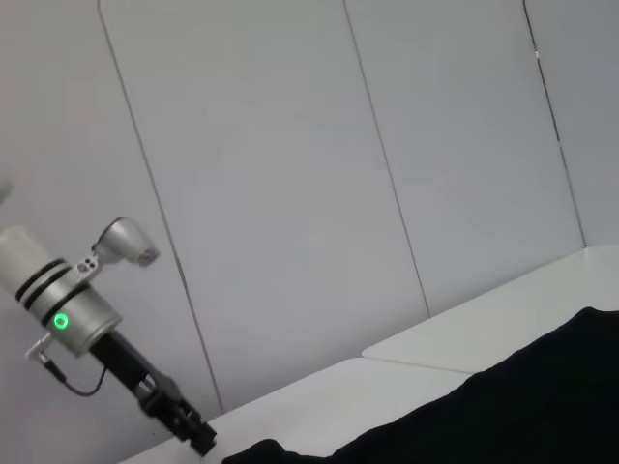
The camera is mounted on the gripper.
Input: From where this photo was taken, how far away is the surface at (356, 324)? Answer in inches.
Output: Around 37.9 inches.
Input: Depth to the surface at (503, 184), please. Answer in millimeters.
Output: Around 1110 millimeters.
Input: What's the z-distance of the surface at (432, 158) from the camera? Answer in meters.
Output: Around 1.053 meters.
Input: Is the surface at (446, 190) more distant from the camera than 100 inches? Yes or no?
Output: No.
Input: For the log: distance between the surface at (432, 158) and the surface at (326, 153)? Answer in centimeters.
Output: Around 21.1 centimeters.
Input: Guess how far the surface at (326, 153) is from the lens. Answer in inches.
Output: Around 38.1 inches.
